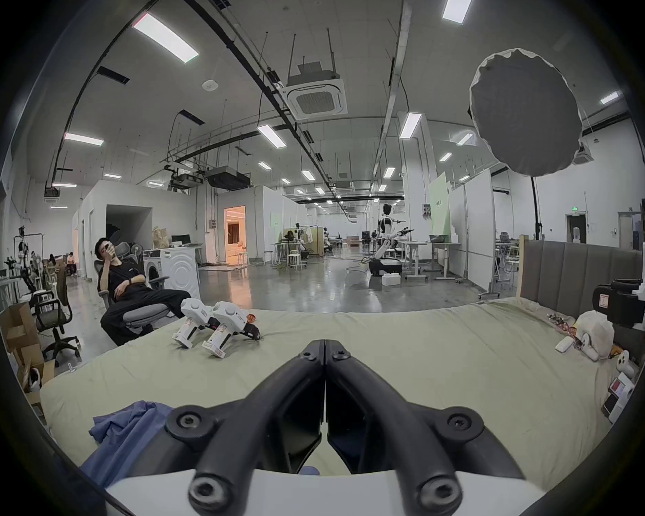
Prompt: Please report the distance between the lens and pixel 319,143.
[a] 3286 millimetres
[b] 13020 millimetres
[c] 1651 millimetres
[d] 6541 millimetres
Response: [d] 6541 millimetres

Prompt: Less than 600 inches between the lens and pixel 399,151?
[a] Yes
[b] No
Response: [a] Yes

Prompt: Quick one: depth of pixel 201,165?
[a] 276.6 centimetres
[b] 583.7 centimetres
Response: [b] 583.7 centimetres

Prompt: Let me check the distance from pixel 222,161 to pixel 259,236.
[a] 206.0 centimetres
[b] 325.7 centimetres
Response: [b] 325.7 centimetres

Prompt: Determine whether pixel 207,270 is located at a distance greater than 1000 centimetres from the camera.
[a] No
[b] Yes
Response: [a] No

